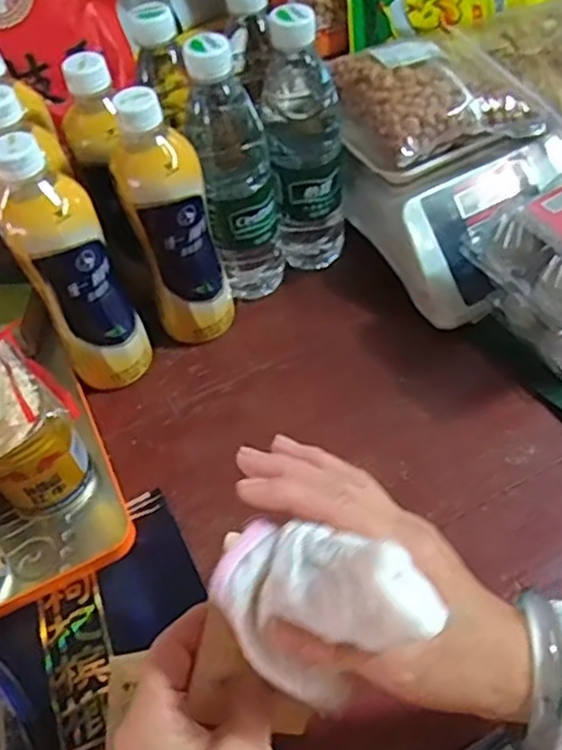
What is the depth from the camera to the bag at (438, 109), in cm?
54.8
